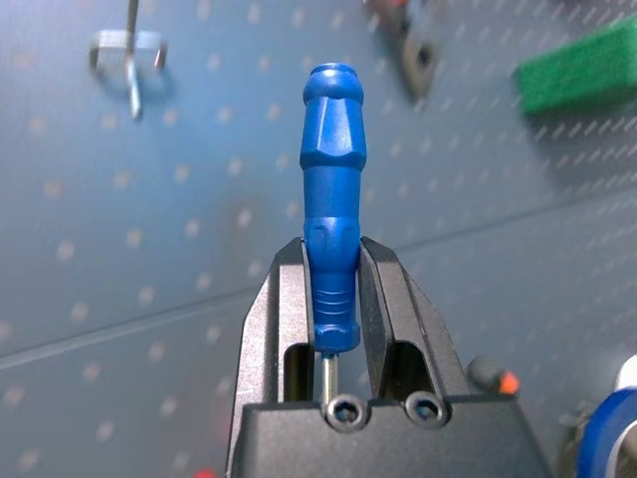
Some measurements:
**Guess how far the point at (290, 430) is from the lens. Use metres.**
about 0.086 meters

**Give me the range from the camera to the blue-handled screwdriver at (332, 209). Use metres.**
about 0.172 meters

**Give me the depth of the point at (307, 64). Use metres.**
about 0.214 meters

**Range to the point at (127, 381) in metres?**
about 0.162 meters

